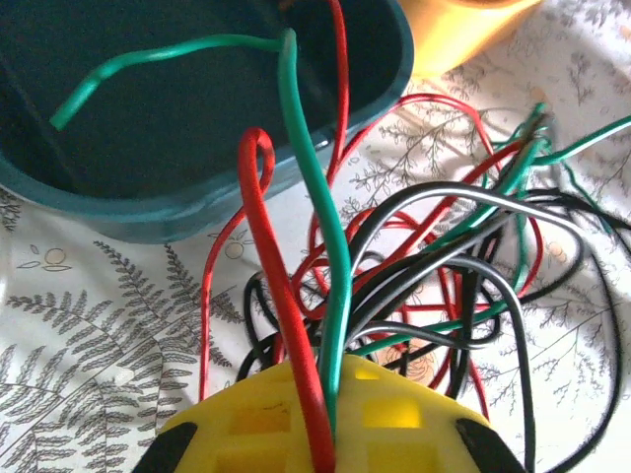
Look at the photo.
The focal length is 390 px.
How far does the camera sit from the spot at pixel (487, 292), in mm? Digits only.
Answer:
198
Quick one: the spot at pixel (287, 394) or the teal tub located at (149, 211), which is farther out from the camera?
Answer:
teal tub located at (149, 211)
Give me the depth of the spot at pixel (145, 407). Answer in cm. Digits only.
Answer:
14.9
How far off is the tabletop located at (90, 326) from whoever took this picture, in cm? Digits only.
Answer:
15.3
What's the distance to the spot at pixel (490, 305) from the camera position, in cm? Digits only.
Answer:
19.4
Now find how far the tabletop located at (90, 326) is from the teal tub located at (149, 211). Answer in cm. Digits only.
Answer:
7.6
